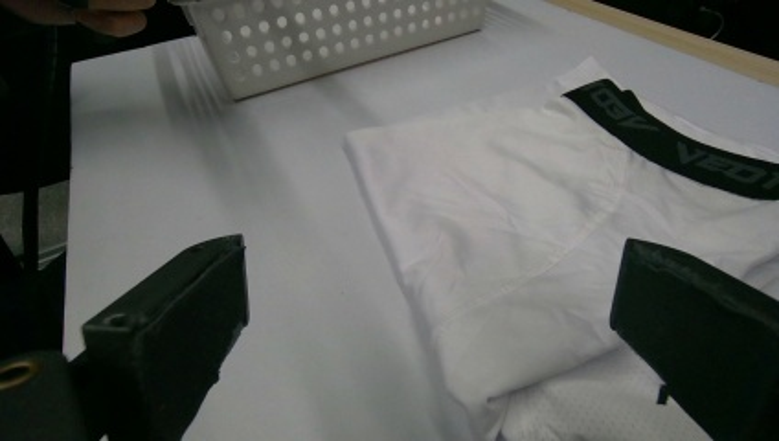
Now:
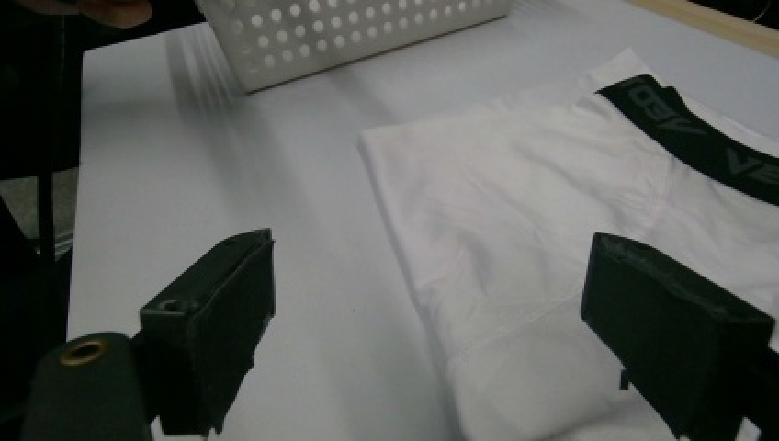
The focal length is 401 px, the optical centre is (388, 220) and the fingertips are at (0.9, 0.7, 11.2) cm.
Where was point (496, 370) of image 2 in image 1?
[476, 334]
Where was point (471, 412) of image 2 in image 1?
[454, 370]
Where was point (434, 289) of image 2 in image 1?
[417, 270]
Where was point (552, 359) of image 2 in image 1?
[525, 322]
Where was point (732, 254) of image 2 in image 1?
[682, 231]
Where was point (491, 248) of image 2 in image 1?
[469, 233]
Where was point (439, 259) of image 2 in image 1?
[421, 244]
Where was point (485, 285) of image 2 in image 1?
[465, 265]
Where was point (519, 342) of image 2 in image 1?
[495, 310]
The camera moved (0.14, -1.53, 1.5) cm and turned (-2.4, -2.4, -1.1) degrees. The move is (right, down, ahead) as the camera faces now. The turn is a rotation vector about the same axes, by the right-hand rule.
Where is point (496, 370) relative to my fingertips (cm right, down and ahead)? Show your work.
Match in image 1: (476, 334)
Lens distortion: small
Corrected for the turn = (476, 334) rotated by (2.4, 2.4, 1.1) degrees = (491, 319)
Disparity in y = 319 - 370 = -51 px
Pixels from centre = 319 - 220 = 99 px
Depth = (focal length * move down - pixels from centre * move ahead) / disparity = (401 * (-1.53) - 99 * 1.5) / (-51) = (-613.53 - 148.5) / (-51) = -762.03 / (-51) = 14.9 cm
Right of the camera = (x - centre x) * depth / focal length = (496 - 388) * 14.9 / 401 = 4.0 cm
Down from the camera = (y - centre y) * depth / focal length = (370 - 220) * 14.9 / 401 = 5.6 cm
Offset = (right, down, depth) - fingertips = (4.0, 5.6, 14.9) - (0.9, 0.7, 11.2) = (3.1, 4.9, 3.7) cm
Is that point where the fingertips would close? no
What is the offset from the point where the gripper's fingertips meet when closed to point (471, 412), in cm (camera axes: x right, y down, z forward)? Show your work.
Match in image 1: (454, 370)
Lens distortion: small
Corrected for the turn = (454, 370) rotated by (2.4, 2.4, 1.1) degrees = (468, 354)
Disparity in y = 354 - 412 = -58 px
Pixels from centre = 354 - 220 = 134 px
Depth = (focal length * move down - pixels from centre * move ahead) / disparity = (401 * (-1.53) - 134 * 1.5) / (-58) = (-613.53 - 201) / (-58) = -814.53 / (-58) = 14.0 cm
Right of the camera = (x - centre x) * depth / focal length = (471 - 388) * 14.0 / 401 = 2.9 cm
Down from the camera = (y - centre y) * depth / focal length = (412 - 220) * 14.0 / 401 = 6.7 cm
Offset = (right, down, depth) - fingertips = (2.9, 6.7, 14.0) - (0.9, 0.7, 11.2) = (2.0, 6.0, 2.8) cm
Is that point where the fingertips would close? no
